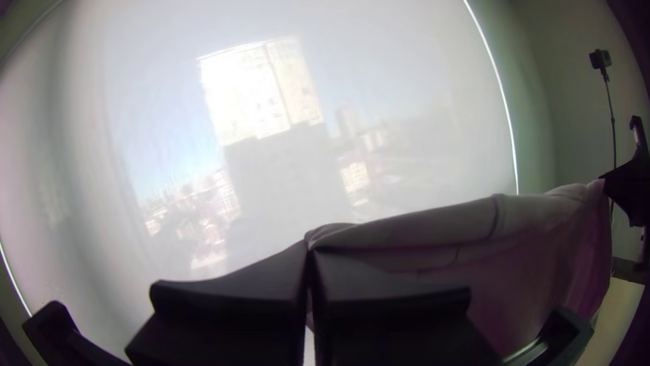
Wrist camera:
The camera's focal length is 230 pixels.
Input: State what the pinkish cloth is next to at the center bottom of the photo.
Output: The pinkish cloth is next to the dark gripper jaws.
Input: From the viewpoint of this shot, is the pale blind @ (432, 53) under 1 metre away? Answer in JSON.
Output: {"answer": true}
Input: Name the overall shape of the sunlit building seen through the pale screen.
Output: Rectangular, like a tall block
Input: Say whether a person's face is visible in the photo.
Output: No
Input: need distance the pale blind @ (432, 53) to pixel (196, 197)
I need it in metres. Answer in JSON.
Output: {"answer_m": 0.685}
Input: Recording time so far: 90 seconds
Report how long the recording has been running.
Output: 90 seconds
